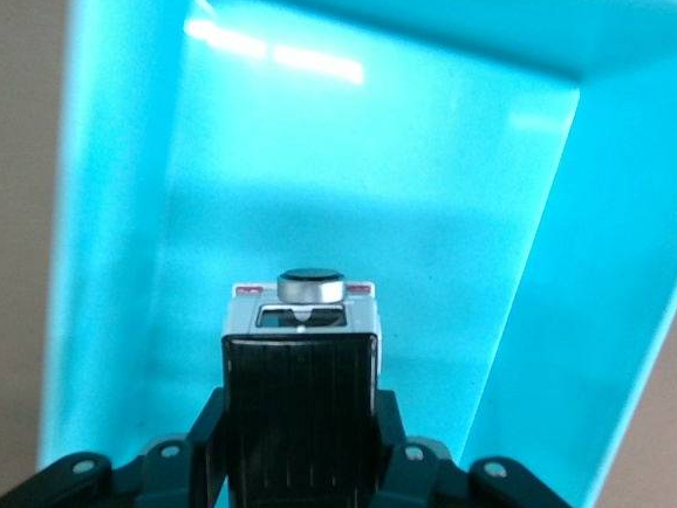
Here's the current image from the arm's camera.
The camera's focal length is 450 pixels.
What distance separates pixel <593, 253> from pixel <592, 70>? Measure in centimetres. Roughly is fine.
roughly 10cm
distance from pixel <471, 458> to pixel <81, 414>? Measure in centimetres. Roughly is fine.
They're about 24cm apart.
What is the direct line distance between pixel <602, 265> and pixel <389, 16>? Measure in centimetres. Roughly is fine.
Looks like 16cm.
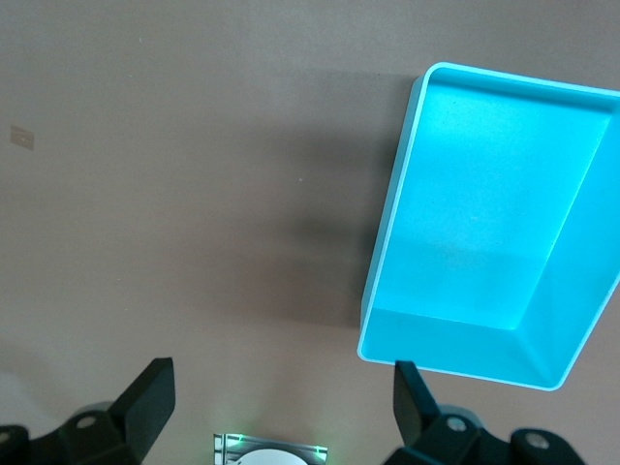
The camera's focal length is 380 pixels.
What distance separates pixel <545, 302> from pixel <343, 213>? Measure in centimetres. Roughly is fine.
roughly 28cm
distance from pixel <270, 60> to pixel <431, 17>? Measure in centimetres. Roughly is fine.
They're about 17cm apart.
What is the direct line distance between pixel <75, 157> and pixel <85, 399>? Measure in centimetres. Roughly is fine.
Looks like 42cm.
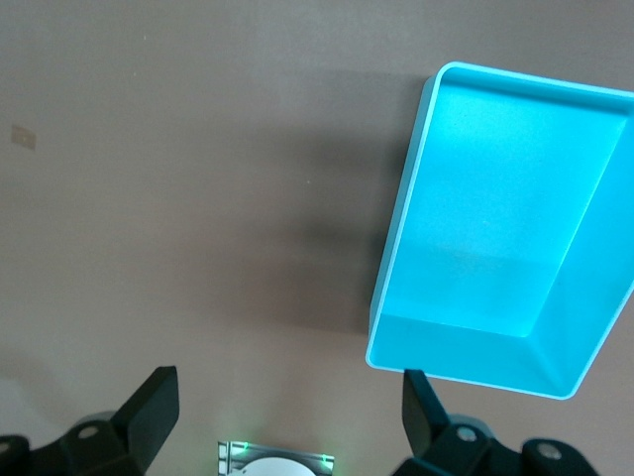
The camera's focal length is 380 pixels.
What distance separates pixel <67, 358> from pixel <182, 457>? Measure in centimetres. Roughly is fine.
roughly 26cm
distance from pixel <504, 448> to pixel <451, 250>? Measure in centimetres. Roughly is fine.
They're about 39cm apart.
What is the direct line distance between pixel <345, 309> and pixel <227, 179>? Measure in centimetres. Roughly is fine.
Looks like 23cm.
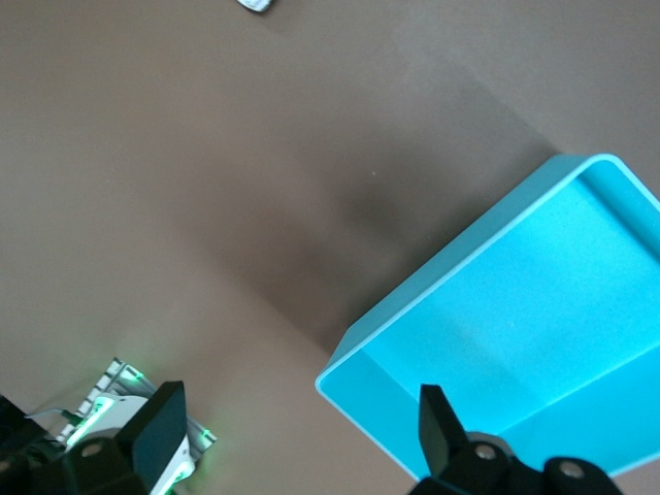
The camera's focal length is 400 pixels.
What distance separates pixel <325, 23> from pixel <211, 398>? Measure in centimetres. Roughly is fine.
roughly 51cm
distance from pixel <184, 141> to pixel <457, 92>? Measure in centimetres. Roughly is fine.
They're about 30cm apart.
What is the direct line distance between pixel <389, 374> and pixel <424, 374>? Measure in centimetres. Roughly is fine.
Looks like 4cm.
